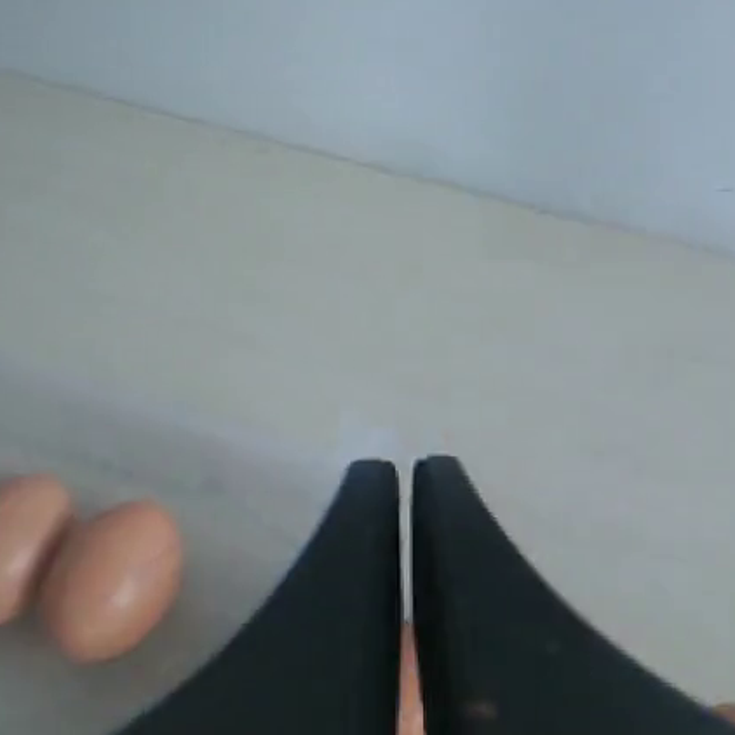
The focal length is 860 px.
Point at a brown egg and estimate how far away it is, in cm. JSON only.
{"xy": [110, 586], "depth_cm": 28.9}
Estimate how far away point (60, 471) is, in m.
0.377
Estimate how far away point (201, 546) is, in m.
0.353
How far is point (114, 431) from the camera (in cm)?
39.2
